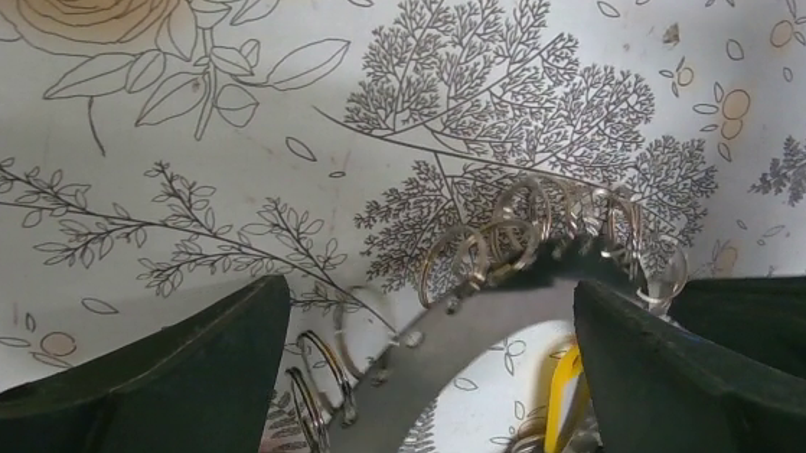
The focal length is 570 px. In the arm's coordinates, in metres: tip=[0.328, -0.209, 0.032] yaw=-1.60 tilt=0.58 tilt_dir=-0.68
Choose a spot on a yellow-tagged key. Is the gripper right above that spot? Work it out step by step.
Yellow-tagged key: pixel (568, 368)
Going straight down, the gripper lands at: (410, 264)
Gap right in the picture ≈ 0.057 m
Gap up in the picture ≈ -0.050 m
Picture right, in the arm's axes = (cos(yaw), sin(yaw)) = (cos(-1.60), sin(-1.60)) = (-0.029, -1.000)
Picture up, in the arm's axes = (-sin(yaw), cos(yaw)) = (1.000, -0.029)
Move = gap right * picture right + gap up * picture up = 0.057 * (-0.029, -1.000) + (-0.050) * (1.000, -0.029) = (-0.052, -0.056) m
Target = tip + move = (0.328, -0.209) + (-0.052, -0.056) = (0.276, -0.265) m
Length of the move = sqrt((-0.052)^2 + (-0.056)^2) = 0.076 m
Lined up (within 0.02 m)? 0.076 >= 0.02, so no
